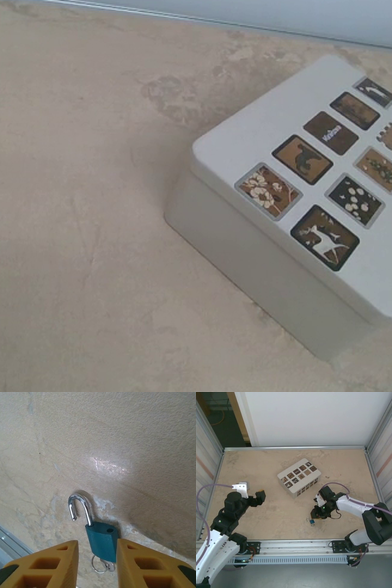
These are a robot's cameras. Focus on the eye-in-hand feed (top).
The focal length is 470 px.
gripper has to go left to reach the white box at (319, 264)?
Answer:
No
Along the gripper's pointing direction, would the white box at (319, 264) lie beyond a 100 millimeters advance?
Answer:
Yes
